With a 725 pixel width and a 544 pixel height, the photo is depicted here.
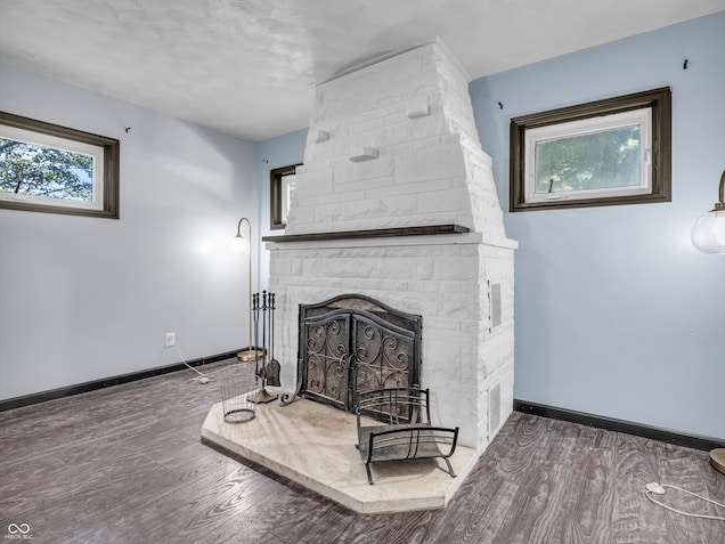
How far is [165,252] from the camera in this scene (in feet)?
12.2

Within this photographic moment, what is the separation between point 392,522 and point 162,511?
1.00 m

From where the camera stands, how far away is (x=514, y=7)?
2.14 metres

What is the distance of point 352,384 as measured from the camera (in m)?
2.64

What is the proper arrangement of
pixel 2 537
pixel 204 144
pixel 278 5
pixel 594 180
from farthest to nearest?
pixel 204 144 → pixel 594 180 → pixel 278 5 → pixel 2 537

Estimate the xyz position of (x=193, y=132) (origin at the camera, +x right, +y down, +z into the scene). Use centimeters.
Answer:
(-172, -141, 394)

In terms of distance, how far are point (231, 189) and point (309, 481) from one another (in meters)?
3.36

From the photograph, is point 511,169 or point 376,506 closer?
point 376,506

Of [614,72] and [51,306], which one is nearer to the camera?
[614,72]

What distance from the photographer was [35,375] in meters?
2.91

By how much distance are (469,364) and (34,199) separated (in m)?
3.36

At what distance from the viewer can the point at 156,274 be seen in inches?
143

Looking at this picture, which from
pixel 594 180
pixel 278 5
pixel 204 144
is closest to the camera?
pixel 278 5

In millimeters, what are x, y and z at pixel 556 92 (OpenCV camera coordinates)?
(1326, -1221, 2645)

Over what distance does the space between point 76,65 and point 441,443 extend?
3527 mm

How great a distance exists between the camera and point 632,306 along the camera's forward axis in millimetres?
2409

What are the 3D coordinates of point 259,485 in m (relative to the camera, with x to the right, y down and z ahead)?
(-0.51, 1.04, 1.90)

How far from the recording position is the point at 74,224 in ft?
10.2

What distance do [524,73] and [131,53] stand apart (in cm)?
273

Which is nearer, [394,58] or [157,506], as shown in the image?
[157,506]

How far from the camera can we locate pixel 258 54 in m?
2.64

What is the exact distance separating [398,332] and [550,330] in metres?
1.09

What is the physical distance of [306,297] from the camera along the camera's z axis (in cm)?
297
